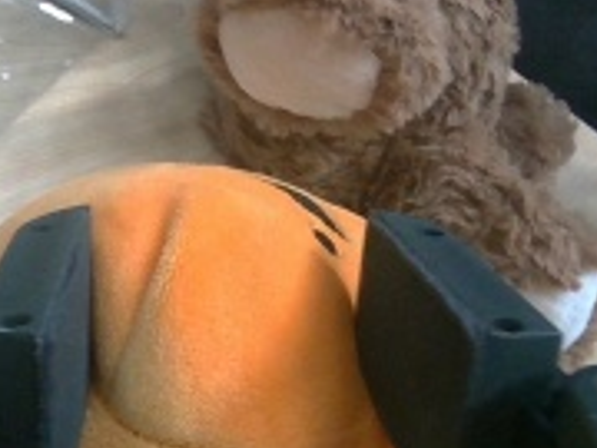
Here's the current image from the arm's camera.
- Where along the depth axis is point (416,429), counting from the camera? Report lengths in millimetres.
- 90 millimetres
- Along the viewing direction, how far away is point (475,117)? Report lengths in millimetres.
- 287 millimetres
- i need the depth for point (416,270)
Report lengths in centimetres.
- 9.2 centimetres
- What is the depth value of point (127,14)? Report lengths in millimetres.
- 370 millimetres
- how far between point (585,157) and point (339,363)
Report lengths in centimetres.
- 48.6 centimetres
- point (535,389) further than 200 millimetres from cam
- nope
